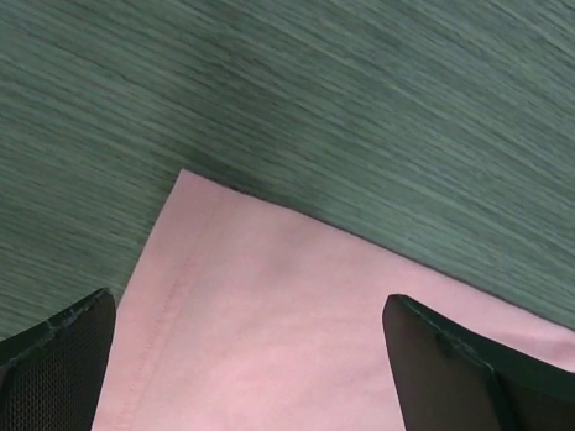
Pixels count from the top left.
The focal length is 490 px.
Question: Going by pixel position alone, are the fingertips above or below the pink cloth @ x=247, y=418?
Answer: above

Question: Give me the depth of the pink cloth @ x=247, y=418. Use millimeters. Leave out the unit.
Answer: 209

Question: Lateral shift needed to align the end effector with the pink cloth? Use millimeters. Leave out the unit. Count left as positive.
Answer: +4

